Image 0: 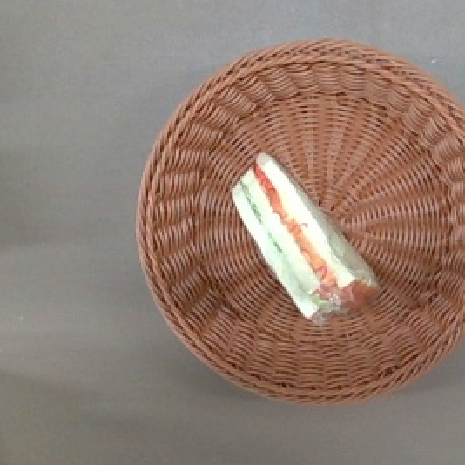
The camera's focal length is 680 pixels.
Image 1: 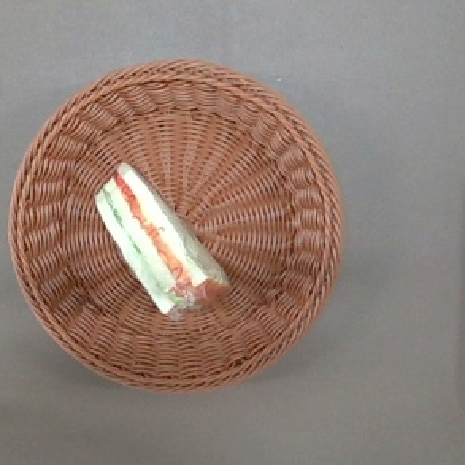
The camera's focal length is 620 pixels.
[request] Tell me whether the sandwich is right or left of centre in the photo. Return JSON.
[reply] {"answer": "left"}
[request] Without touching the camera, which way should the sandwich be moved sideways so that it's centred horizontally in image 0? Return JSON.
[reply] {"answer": "left"}
